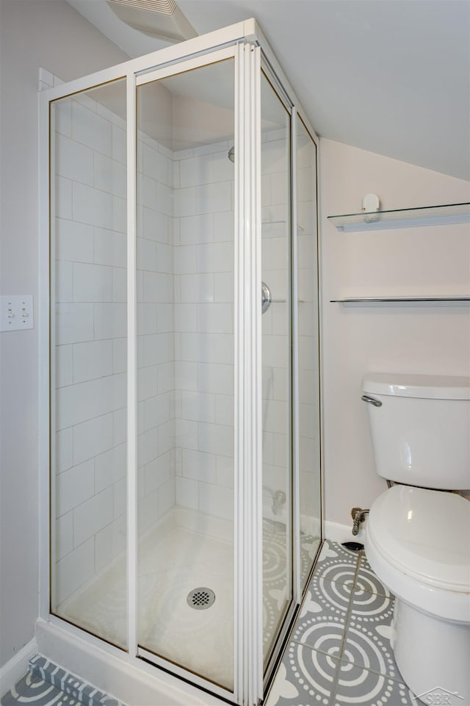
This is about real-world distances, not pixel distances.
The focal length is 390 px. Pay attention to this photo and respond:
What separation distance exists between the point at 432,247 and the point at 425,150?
1.18ft

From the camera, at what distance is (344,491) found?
1.82 metres

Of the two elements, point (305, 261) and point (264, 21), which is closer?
point (264, 21)

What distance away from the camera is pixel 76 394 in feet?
4.48

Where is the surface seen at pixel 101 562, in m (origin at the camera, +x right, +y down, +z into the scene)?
(-0.45, 0.70, 1.31)

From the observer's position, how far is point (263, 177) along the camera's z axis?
3.58ft

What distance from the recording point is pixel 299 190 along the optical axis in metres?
1.44

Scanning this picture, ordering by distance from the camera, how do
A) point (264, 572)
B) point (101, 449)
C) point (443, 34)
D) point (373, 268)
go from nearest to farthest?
point (443, 34) → point (264, 572) → point (101, 449) → point (373, 268)

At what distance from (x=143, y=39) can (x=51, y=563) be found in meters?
1.94

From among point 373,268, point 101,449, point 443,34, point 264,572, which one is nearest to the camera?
point 443,34

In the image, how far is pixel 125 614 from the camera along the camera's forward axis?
1.24 metres

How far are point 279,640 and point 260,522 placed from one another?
530 mm

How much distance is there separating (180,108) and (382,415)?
4.19 ft

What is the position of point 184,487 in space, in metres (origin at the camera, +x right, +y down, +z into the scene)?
(-0.16, 0.44, 1.28)

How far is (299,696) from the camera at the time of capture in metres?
1.15

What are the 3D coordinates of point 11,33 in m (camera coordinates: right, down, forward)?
(-0.67, -0.96, 1.18)

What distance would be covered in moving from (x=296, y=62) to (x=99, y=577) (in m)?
1.75

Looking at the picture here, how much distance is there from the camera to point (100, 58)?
4.90ft

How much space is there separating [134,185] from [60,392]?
2.41ft

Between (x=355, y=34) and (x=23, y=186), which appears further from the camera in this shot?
(x=23, y=186)

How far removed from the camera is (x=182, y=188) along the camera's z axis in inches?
47.5

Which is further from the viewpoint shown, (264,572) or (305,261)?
(305,261)

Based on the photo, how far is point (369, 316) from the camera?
1.70m
